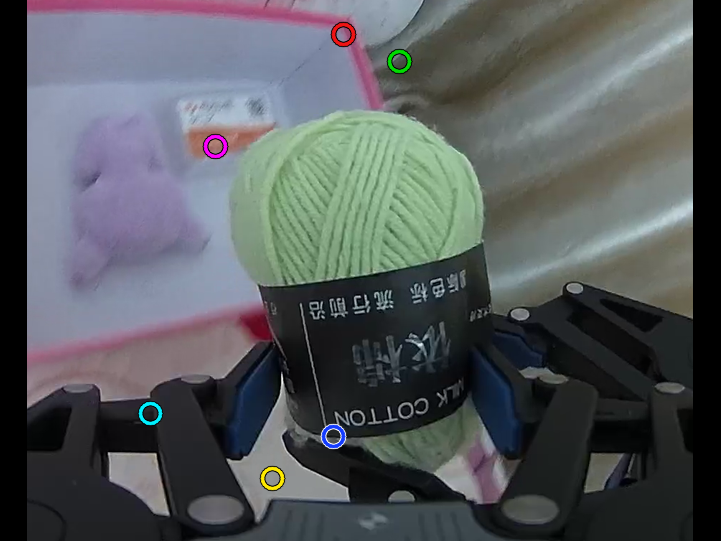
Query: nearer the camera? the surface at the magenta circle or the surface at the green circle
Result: surface at the magenta circle
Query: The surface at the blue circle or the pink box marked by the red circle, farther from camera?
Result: pink box marked by the red circle
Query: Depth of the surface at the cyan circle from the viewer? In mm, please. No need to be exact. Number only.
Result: 91
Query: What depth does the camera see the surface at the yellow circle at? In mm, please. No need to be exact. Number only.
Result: 372
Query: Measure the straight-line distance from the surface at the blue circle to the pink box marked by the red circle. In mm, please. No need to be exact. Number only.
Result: 344
